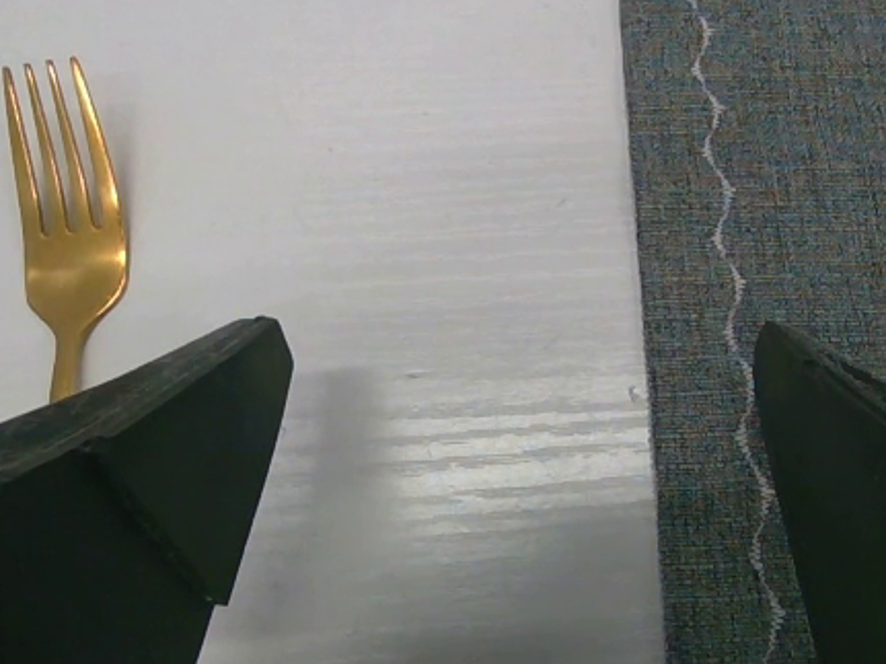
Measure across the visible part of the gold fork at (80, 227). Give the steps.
Real size ≈ 2.5 cm
Opposite edges: (24, 234), (124, 223)
Apparent size = √((124 - 24)² + (234 - 223)²) = 101 px
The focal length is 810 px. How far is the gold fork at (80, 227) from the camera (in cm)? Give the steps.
Distance = focal length × real size / apparent size = 810 × 2.5 / 101 = 20.0 cm
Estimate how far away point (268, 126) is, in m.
0.210
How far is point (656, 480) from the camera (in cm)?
17.7
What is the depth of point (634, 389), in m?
0.184
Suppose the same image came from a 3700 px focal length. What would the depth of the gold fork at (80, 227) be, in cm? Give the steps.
Distance = focal length × real size / apparent size = 3700 × 2.5 / 101 = 91.6 cm
